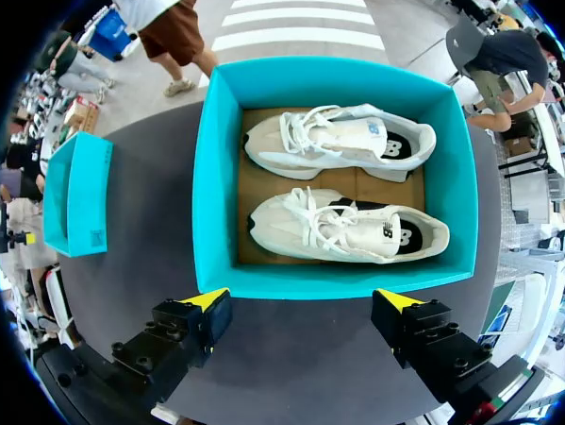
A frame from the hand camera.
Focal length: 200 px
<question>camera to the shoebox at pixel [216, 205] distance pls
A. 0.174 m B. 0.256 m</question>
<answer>B.</answer>
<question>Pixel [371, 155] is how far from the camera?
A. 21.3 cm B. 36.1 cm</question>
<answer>A.</answer>
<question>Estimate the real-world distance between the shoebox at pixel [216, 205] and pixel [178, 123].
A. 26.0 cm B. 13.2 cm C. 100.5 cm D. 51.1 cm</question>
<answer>A.</answer>
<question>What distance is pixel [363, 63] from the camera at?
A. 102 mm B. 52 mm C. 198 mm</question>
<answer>C.</answer>
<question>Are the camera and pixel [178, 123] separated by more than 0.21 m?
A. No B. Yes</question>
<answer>B.</answer>
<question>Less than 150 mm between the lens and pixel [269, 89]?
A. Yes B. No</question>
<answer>B.</answer>
